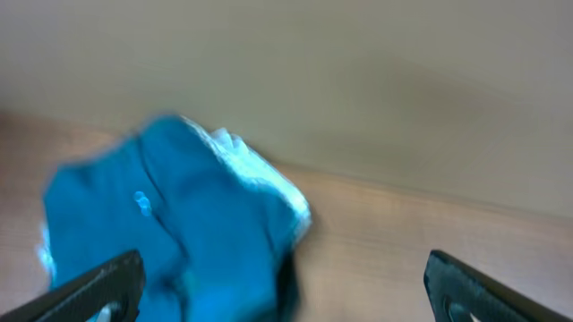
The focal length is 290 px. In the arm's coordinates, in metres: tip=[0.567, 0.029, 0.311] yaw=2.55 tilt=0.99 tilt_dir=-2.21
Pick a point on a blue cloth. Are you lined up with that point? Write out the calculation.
Blue cloth: pixel (154, 199)
Spot straight below the gripper: (269, 310)
Offset right in the picture ~ -0.130 m
Offset up in the picture ~ 0.103 m
Picture right, in the arm's axes = (cos(yaw), sin(yaw)) = (cos(2.55), sin(2.55)) = (-0.830, 0.558)
Picture up, in the arm's axes = (-sin(yaw), cos(yaw)) = (-0.558, -0.830)
Move = offset right * picture right + offset up * picture up = -0.130 * (-0.830, 0.558) + 0.103 * (-0.558, -0.830) = (0.050, -0.158) m
Goal = tip + move = (0.567, 0.029) + (0.050, -0.158) = (0.617, -0.129) m
Length of the move = sqrt(0.050**2 + (-0.158)**2) = 0.166 m
Lined up (within 0.02 m)? 0.166 >= 0.02, so no
